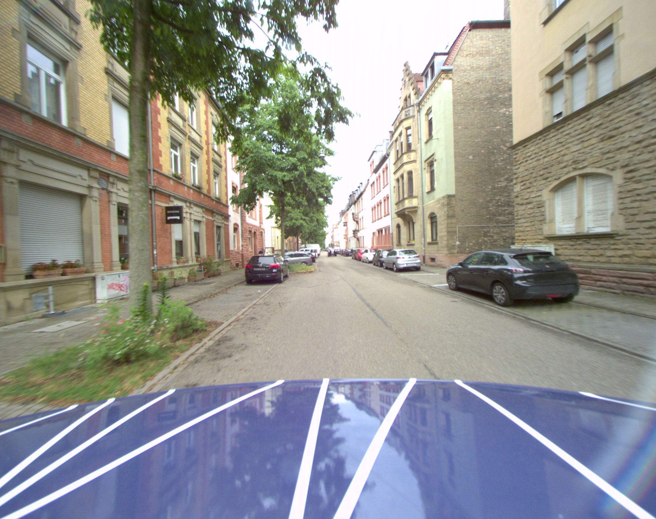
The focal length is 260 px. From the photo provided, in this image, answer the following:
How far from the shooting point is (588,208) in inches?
302

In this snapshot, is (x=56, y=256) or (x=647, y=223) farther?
(x=56, y=256)

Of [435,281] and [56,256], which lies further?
[435,281]

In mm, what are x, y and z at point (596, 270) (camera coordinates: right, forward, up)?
(7625, 7348, -308)

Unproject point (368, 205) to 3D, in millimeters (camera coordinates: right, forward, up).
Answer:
(7190, 45290, 9616)

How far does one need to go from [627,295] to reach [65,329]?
44.6ft

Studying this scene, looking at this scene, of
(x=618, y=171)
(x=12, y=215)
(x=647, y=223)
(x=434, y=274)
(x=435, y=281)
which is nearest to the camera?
(x=12, y=215)

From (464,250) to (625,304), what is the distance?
31.8 ft

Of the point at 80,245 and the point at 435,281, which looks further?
the point at 435,281

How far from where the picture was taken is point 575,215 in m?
8.08

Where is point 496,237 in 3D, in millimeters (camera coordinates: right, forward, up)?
(10385, 15905, 1387)

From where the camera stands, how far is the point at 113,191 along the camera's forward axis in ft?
28.7

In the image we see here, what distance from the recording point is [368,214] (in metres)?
45.3

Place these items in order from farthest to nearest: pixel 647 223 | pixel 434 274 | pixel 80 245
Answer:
pixel 434 274
pixel 80 245
pixel 647 223

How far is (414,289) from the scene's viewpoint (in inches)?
417

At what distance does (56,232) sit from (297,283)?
8.80m

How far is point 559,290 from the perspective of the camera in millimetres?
5947

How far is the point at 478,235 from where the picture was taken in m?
15.8

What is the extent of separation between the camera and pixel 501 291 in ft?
21.8

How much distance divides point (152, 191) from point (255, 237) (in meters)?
17.5

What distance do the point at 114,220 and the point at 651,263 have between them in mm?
15367

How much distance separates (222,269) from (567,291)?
710 inches

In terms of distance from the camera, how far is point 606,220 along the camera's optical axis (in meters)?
7.24
